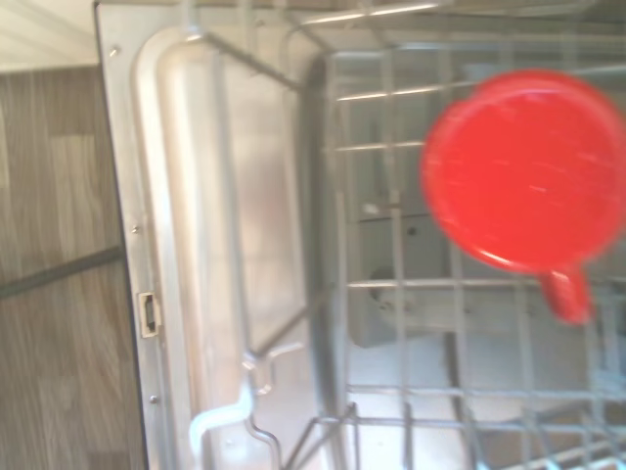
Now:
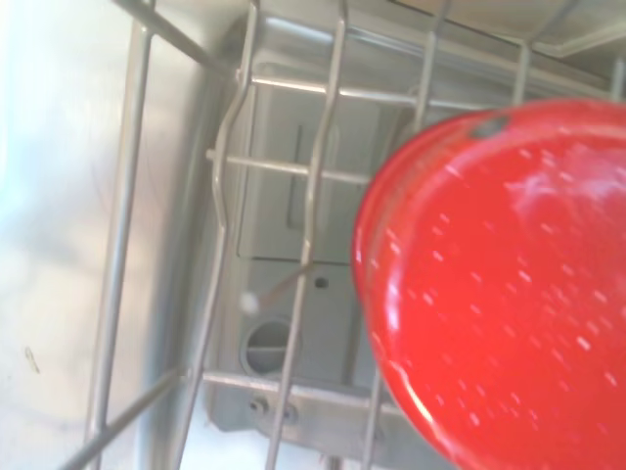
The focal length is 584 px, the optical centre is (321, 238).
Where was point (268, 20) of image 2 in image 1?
[336, 54]
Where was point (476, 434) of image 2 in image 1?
[495, 245]
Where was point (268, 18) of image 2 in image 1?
[336, 53]
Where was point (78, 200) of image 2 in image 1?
[240, 205]
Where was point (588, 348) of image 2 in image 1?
[542, 190]
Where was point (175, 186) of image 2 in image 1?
[298, 183]
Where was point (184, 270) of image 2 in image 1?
[315, 239]
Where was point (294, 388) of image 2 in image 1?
[406, 281]
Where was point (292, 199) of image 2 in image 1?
[379, 174]
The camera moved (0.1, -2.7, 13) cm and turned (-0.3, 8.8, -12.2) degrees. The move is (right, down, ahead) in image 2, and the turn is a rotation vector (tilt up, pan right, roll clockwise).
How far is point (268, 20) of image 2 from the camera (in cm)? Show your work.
Same point in image 1: (336, 54)
Lens distortion: small
With the camera's turn undone = (336, 54) rotated by (0.3, -8.8, 12.2) degrees = (286, 48)
Disparity in y = 48 - 20 = 28 px
Pixels from centre = 48 - 238 = -190 px
Depth = (focal length × move down - pixels from centre × move ahead) / disparity = (584 × (-2.7) - (-190) × 13) / 28 = (-1576.8 - (-2470)) / 28 = 893.2 / 28 = 31.9 cm
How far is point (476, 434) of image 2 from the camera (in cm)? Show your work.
Same point in image 1: (495, 245)
Lens distortion: small
With the camera's turn undone = (495, 245) rotated by (0.3, -8.8, 12.2) degrees = (397, 268)
Disparity in y = 268 - 434 = -166 px
Pixels from centre = 268 - 238 = 30 px
Depth = (focal length × move down - pixels from centre × move ahead) / disparity = (584 × (-2.7) - 30 × 13) / (-166) = (-1576.8 - 390) / (-166) = -1966.8 / (-166) = 11.8 cm
